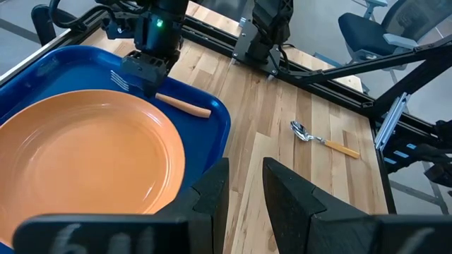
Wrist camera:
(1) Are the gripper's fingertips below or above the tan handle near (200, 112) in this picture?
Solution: The gripper's fingertips appear below the tan handle near (200, 112) in the picture.
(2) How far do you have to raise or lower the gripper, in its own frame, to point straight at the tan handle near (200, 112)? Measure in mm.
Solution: You'd move 70 mm down.
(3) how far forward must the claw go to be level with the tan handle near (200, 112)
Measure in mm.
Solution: The tan handle near (200, 112): 348 mm.
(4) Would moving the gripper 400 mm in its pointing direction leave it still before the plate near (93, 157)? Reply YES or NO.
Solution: NO
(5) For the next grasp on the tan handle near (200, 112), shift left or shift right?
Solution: Pretty sure it's left.
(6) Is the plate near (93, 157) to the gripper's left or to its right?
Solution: Left, judging by the image.
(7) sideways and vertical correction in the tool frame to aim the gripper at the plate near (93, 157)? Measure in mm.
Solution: Move 216 mm left and 104 mm down.
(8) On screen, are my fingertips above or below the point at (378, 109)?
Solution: In the image, the fingertips are below the point at (378, 109).
